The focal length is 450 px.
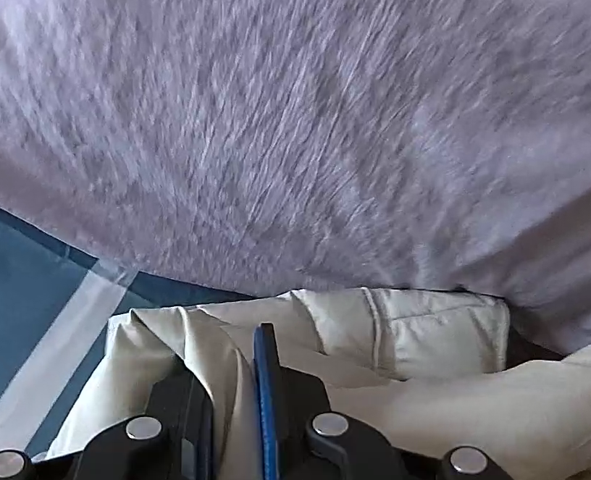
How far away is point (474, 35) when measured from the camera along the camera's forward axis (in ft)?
0.66

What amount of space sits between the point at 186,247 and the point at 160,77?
4.63 inches

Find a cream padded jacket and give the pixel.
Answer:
[495, 409]

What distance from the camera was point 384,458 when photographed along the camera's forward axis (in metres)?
0.07

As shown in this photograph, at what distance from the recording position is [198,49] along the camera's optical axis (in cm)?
21.8

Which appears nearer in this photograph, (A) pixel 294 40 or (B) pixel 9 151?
(A) pixel 294 40

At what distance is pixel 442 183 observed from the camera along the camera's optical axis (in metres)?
0.24

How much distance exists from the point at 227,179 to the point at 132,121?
6.6 centimetres

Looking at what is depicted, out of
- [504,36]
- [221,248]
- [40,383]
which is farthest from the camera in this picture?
[221,248]

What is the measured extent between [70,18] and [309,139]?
0.16 meters

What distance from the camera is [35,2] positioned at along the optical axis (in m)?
0.21

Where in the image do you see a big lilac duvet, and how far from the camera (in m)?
[277, 32], 0.209 m

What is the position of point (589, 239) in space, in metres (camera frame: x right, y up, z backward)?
(0.208, -0.001, -0.267)

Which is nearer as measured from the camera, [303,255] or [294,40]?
[294,40]

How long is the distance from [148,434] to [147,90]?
0.21 m

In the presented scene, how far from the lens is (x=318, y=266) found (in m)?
0.29

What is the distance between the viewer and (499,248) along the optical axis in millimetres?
265

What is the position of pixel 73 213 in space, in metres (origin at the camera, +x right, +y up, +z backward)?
(-0.156, 0.018, -0.290)

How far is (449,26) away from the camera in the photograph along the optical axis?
0.653 ft
